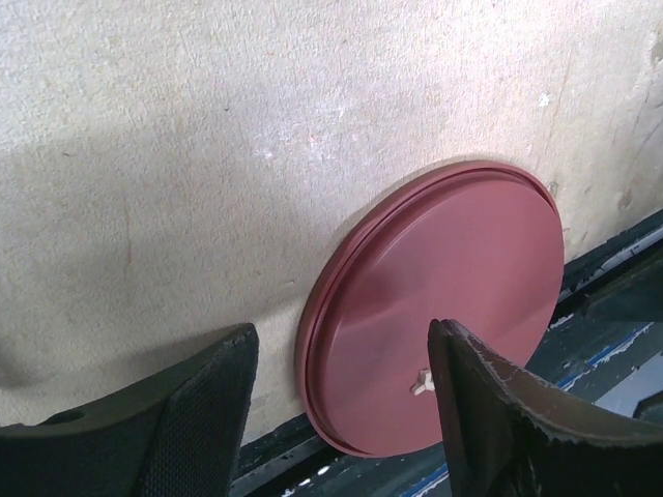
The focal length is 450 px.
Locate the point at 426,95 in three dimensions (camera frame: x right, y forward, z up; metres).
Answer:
(0.032, 0.148, 0.051)

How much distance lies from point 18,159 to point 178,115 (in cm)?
3.5

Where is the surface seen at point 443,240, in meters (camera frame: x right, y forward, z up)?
(0.043, 0.166, 0.003)

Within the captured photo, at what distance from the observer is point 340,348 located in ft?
0.530

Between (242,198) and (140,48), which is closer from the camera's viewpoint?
(140,48)

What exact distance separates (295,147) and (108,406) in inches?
3.26

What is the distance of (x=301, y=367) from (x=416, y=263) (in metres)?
0.056

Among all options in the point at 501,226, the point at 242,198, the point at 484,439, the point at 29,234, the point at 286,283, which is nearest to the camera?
the point at 484,439

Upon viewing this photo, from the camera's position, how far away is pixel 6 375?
0.404 ft

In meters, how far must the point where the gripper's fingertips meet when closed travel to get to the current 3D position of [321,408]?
0.044

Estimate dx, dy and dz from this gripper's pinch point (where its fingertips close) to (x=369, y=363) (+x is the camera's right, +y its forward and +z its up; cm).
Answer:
(0.8, 2.4, -2.0)

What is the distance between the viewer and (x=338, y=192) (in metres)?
0.147

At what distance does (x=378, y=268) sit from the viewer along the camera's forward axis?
15.6 cm

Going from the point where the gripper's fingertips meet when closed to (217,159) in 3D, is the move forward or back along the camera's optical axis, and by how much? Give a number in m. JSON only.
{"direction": "back", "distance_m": 0.024}

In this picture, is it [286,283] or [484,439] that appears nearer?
[484,439]

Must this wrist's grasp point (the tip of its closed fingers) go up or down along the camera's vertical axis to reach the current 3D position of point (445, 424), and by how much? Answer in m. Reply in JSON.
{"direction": "down", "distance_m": 0.024}

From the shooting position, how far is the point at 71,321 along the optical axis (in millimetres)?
125

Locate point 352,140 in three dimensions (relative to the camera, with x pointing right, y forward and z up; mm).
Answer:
(7, 142, 34)

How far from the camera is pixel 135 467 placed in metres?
0.065

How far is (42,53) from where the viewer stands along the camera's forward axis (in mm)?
98

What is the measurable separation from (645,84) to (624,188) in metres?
0.057

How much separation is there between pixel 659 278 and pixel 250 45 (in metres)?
0.225

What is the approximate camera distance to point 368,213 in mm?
157

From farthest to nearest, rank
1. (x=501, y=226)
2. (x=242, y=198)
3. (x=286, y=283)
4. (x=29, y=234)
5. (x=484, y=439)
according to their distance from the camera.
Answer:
(x=501, y=226)
(x=286, y=283)
(x=242, y=198)
(x=29, y=234)
(x=484, y=439)

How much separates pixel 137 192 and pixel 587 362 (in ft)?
0.994

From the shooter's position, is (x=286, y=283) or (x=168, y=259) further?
(x=286, y=283)

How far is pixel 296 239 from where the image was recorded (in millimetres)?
147
